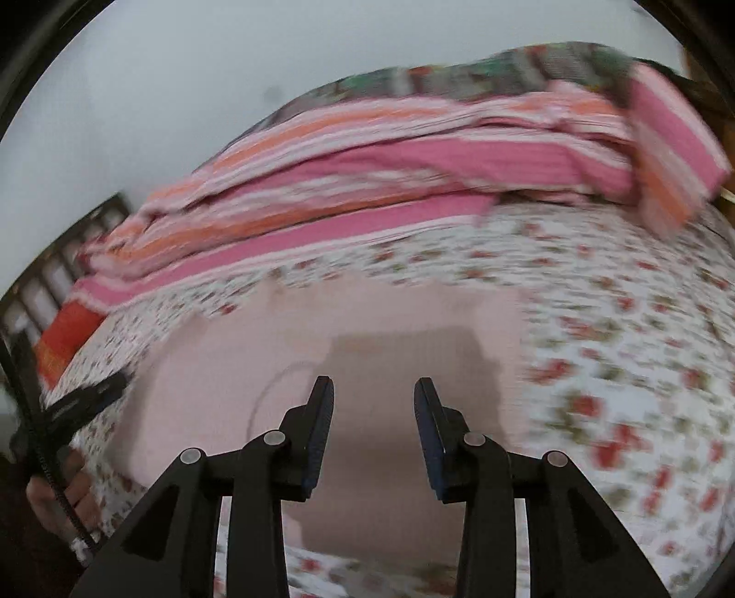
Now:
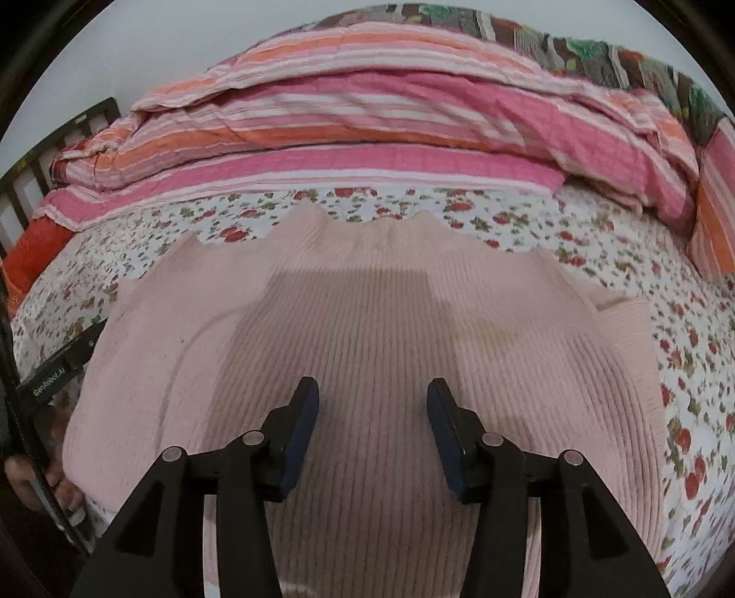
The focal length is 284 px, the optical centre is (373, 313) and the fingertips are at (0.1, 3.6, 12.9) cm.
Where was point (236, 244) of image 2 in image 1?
[229, 314]
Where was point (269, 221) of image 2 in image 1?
[251, 296]
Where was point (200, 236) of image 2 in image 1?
[205, 313]
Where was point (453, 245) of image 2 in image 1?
[369, 291]
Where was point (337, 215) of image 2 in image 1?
[295, 284]
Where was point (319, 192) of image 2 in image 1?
[286, 267]
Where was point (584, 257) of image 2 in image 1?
[488, 269]
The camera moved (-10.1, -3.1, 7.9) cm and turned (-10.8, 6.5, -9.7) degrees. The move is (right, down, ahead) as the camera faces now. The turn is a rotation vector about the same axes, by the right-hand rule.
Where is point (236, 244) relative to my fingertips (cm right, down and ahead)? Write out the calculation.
In image 1: (229, 314)
Lens distortion: too large to triangulate
Depth by eye ~ 21.7 cm
Right of the camera ~ -11.6 cm
Down from the camera ~ -5.9 cm
From the fingertips = (right, down, depth) - fingertips = (-11.6, -5.9, 21.7) - (0.1, 3.6, 12.9) = (-11.7, -9.5, 8.8) cm
Would the fingertips close on that exact spot? no
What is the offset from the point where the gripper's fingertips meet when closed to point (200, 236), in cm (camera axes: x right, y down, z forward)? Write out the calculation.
In image 1: (205, 313)
Lens distortion: too large to triangulate
Depth by eye ~ 26.7 cm
Right of the camera ~ -19.4 cm
Down from the camera ~ -8.6 cm
From the fingertips = (right, down, depth) - fingertips = (-19.4, -8.6, 26.7) - (0.1, 3.6, 12.9) = (-19.5, -12.2, 13.8) cm
Would the fingertips close on that exact spot? no
